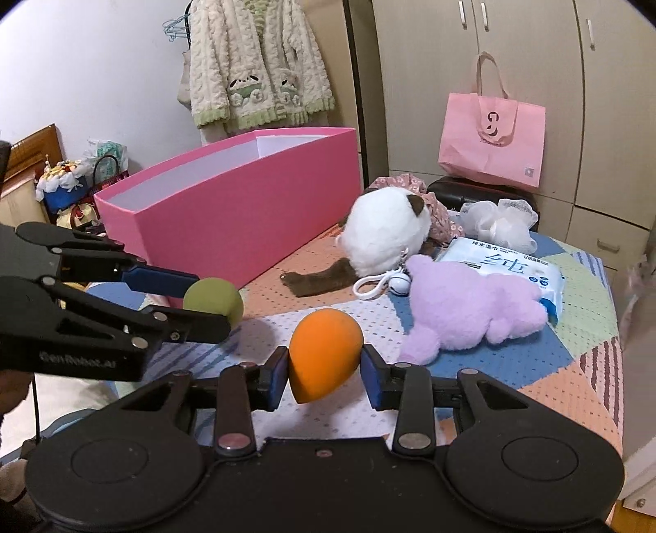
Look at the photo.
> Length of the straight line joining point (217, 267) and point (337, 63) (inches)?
approx. 47.6 in
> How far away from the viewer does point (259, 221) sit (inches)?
approx. 11.0 in
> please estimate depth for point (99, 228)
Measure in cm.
approx. 97.1 cm
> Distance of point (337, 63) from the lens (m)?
approx. 1.036 m
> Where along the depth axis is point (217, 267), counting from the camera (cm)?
approx. 25.8 cm
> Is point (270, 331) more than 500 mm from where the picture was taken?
no
